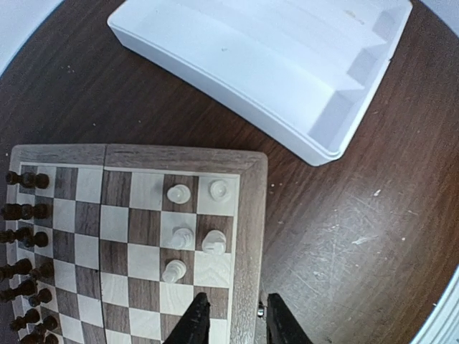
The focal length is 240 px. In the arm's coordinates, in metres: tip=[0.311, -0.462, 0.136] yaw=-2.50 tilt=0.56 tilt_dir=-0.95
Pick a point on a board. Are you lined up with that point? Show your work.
Board: at (109, 228)
Where the gripper would land: (236, 260)
Gap right in the image ~ -0.112 m
Gap up in the image ~ 0.021 m
Image right, in the arm's axes = (cos(yaw), sin(yaw)) = (cos(-2.50), sin(-2.50)) = (-0.801, -0.598)
Image up, in the arm's axes = (-sin(yaw), cos(yaw)) = (0.598, -0.801)
Move = gap right * image right + gap up * image up = -0.112 * (-0.801, -0.598) + 0.021 * (0.598, -0.801) = (0.102, 0.050) m
New position = tip + move = (0.311, -0.462) + (0.102, 0.050) = (0.413, -0.412) m
Length of the move = sqrt(0.102**2 + 0.050**2) = 0.114 m
Lined up (within 0.02 m)? 0.114 >= 0.02, so no
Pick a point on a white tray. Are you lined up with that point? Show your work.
White tray: at (298, 66)
Where the gripper would land: (236, 260)
Gap right in the image ~ 0.063 m
Gap up in the image ~ 0.189 m
Image right, in the arm's axes = (cos(yaw), sin(yaw)) = (cos(-2.50), sin(-2.50)) = (-0.801, -0.598)
Image up, in the arm's axes = (-sin(yaw), cos(yaw)) = (0.598, -0.801)
Move = gap right * image right + gap up * image up = 0.063 * (-0.801, -0.598) + 0.189 * (0.598, -0.801) = (0.063, -0.189) m
New position = tip + move = (0.311, -0.462) + (0.063, -0.189) = (0.374, -0.651) m
Length of the move = sqrt(0.063**2 + (-0.189)**2) = 0.199 m
Lined up (within 0.02 m)? 0.199 >= 0.02, so no
